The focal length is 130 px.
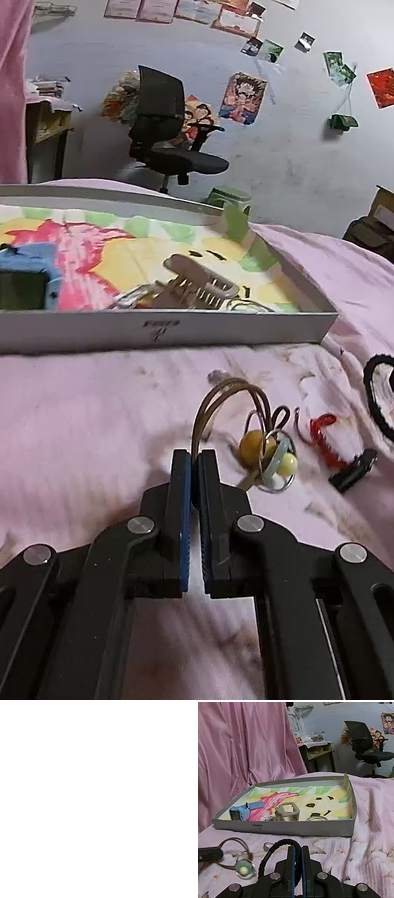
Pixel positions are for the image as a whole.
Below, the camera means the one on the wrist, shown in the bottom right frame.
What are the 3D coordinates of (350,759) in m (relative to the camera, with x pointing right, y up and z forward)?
(0.866, 0.675, 1.920)

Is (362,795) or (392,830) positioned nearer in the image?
(392,830)

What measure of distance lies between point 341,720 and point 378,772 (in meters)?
0.98

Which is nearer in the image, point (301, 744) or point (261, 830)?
point (261, 830)

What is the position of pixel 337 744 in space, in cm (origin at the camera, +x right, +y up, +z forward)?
(65.8, 91.4, 191.6)

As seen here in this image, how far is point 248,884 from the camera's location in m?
0.14

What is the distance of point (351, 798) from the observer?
0.930 feet

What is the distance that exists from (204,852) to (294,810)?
0.18 m

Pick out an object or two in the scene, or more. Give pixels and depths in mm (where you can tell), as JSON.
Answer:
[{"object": "pink curtain", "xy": [198, 747], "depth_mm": 441}, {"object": "black braided bracelet", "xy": [277, 845]}, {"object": "office chair", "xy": [365, 740], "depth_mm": 1409}, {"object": "pendant", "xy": [244, 870], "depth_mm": 147}]

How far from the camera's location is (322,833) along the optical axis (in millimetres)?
216

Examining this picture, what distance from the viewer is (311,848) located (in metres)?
0.20

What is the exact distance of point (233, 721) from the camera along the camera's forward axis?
0.77 meters

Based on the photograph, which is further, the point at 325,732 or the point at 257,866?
the point at 325,732

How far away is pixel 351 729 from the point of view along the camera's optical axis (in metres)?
1.47

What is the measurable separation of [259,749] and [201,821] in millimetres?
723

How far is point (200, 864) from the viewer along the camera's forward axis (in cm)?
16.2

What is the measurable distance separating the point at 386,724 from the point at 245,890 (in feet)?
7.58

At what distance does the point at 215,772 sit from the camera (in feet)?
1.69
